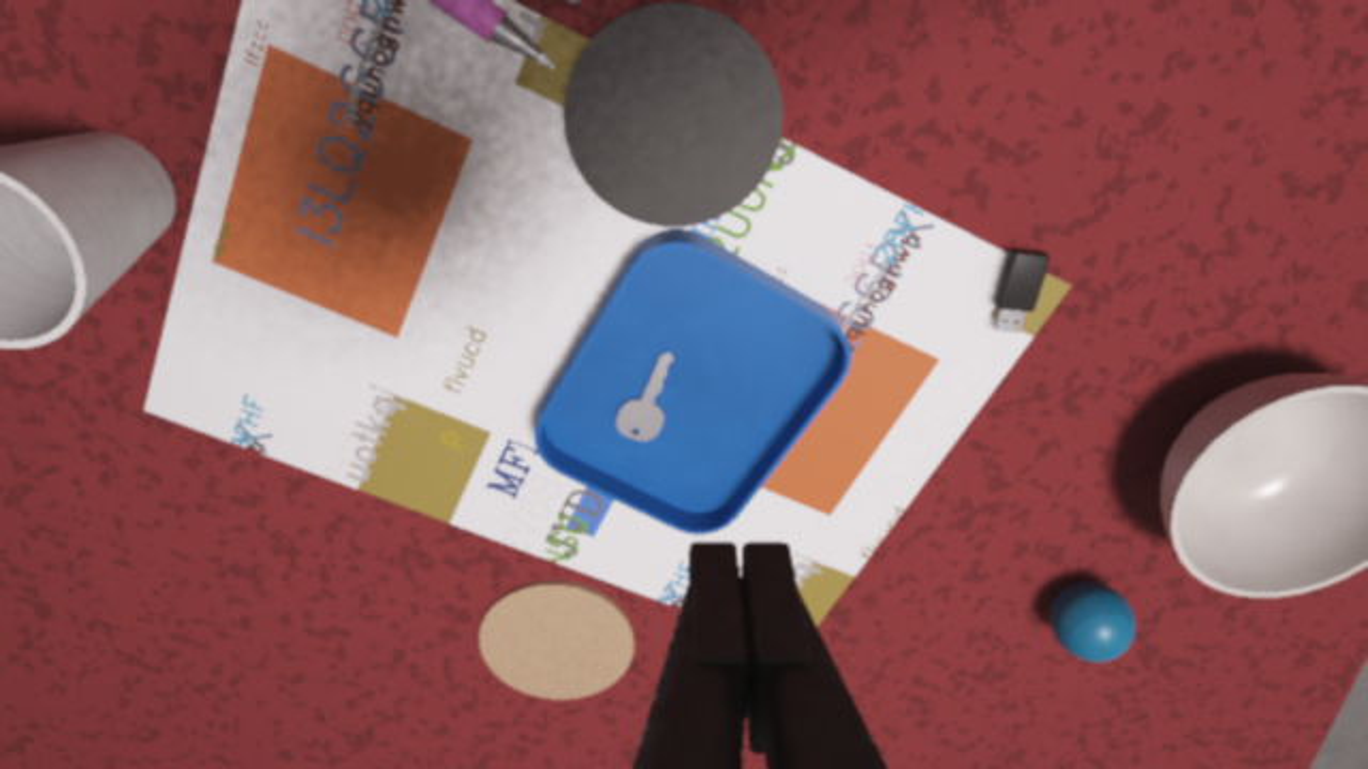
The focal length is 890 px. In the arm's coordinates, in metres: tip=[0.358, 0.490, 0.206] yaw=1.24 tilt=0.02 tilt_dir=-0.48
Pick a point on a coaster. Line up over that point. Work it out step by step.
Coaster: at (672, 114)
Spot straight below the gripper: (696, 129)
Gap right in the picture ≈ -0.010 m
Gap up in the picture ≈ 0.006 m
Picture right, in the arm's axes = (cos(yaw), sin(yaw)) = (cos(1.24), sin(1.24)) = (0.325, 0.946)
Picture up, in the arm's axes = (-sin(yaw), cos(yaw)) = (-0.946, 0.325)
Move = gap right × picture right + gap up × picture up = -0.010 × (0.325, 0.946) + 0.006 × (-0.946, 0.325) = (-0.009, -0.008) m
Goal = tip + move = (0.358, 0.490) + (-0.009, -0.008) = (0.349, 0.482) m
Length of the move = √((-0.009)² + (-0.008)²) = 0.012 m
Lined up before the move (within 0.02 m)? 0.012 < 0.02, so yes
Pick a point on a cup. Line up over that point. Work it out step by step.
Cup: at (92, 214)
Spot straight below the gripper: (696, 129)
Gap right in the picture ≈ -0.224 m
Gap up in the picture ≈ -0.022 m
Picture right, in the arm's axes = (cos(yaw), sin(yaw)) = (cos(1.24), sin(1.24)) = (0.325, 0.946)
Picture up, in the arm's axes = (-sin(yaw), cos(yaw)) = (-0.946, 0.325)
Move = gap right × picture right + gap up × picture up = -0.224 × (0.325, 0.946) + (-0.022) × (-0.946, 0.325) = (-0.052, -0.219) m
Goal = tip + move = (0.358, 0.490) + (-0.052, -0.219) = (0.306, 0.271) m
Length of the move = √((-0.052)² + (-0.219)²) = 0.225 m
Lined up before the move (within 0.02 m)? 0.225 ≥ 0.02, so no
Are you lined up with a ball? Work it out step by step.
Ball: at (1093, 622)
Spot straight below the gripper: (696, 129)
Gap right in the picture ≈ 0.217 m
Gap up in the picture ≈ -0.247 m
Picture right, in the arm's axes = (cos(yaw), sin(yaw)) = (cos(1.24), sin(1.24)) = (0.325, 0.946)
Picture up, in the arm's axes = (-sin(yaw), cos(yaw)) = (-0.946, 0.325)
Move = gap right × picture right + gap up × picture up = 0.217 × (0.325, 0.946) + (-0.247) × (-0.946, 0.325) = (0.304, 0.125) m
Goal = tip + move = (0.358, 0.490) + (0.304, 0.125) = (0.662, 0.615) m
Length of the move = √(0.304² + 0.125²) = 0.329 m
Lined up (within 0.02 m)? 0.329 ≥ 0.02, so no
